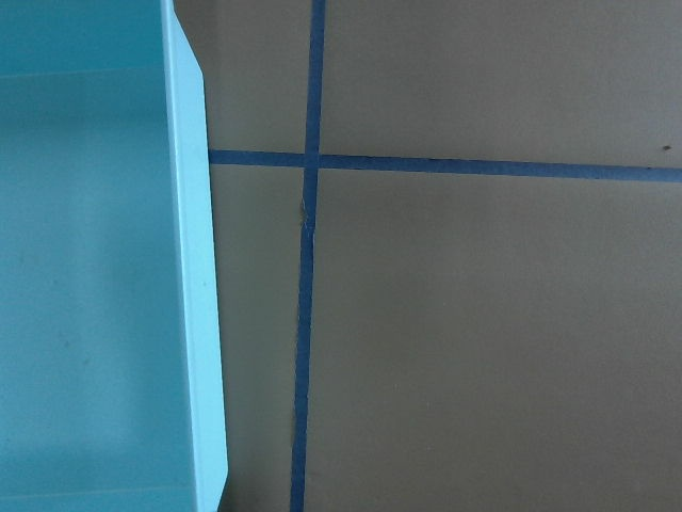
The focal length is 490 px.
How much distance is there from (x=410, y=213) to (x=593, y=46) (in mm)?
185

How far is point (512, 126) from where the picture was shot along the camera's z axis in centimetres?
36.5

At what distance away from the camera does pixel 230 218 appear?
0.360m

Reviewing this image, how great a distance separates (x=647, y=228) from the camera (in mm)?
366

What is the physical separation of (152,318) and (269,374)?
9.3cm

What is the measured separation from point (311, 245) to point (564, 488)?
0.847 feet

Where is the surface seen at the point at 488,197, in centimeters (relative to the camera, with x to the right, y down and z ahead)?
(10.8, -4.2, 36.4)

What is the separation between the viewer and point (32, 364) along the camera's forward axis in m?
0.354

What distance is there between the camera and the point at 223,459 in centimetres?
33.9

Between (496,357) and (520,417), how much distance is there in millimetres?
48

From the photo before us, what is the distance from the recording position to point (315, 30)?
36.3 cm

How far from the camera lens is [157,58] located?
351mm

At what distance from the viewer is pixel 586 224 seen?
365 millimetres

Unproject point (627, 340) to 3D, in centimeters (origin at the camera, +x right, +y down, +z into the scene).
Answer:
(21.1, 6.4, 36.5)

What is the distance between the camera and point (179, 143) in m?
0.259

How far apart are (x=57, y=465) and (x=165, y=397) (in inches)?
3.64

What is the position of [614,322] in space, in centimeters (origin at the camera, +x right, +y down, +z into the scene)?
(20.1, 5.1, 36.5)

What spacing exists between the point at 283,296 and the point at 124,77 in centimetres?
19.7
